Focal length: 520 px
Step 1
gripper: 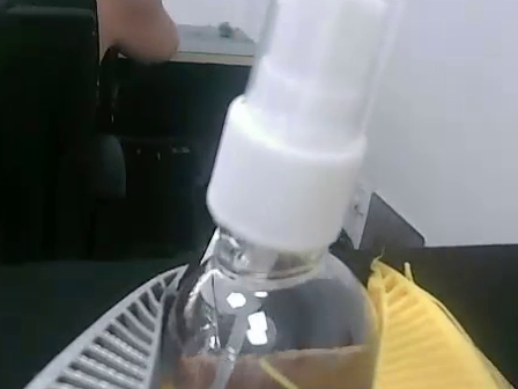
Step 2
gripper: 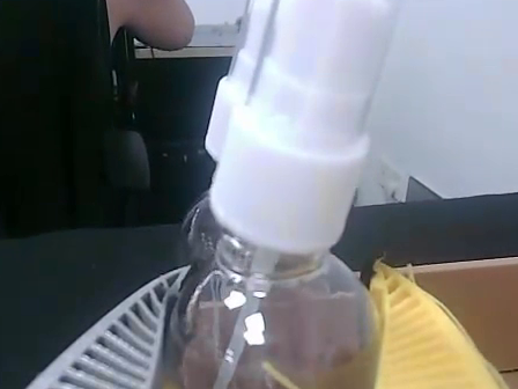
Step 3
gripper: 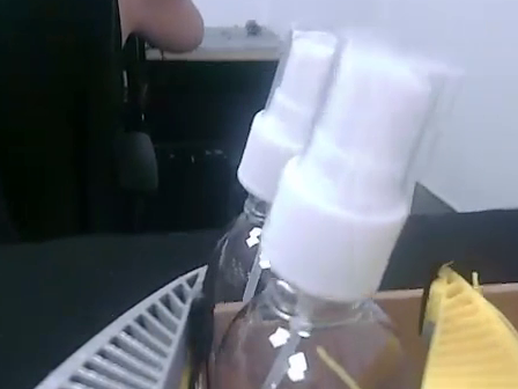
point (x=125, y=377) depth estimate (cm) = 9
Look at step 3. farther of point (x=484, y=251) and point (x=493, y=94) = point (x=493, y=94)
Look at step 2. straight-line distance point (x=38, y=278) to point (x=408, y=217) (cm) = 25
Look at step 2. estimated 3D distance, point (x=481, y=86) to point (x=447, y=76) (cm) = 12
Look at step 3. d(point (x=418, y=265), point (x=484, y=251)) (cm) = 5
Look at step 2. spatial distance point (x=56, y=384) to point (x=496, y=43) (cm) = 110
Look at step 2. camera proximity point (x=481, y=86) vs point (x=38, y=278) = point (x=38, y=278)
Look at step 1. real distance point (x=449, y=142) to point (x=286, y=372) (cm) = 113
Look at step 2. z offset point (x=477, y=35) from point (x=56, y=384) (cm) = 98
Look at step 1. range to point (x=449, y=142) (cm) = 113
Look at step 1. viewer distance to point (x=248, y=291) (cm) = 9
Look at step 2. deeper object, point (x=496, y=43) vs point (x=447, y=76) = point (x=447, y=76)
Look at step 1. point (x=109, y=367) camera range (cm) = 9
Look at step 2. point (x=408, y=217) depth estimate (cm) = 38
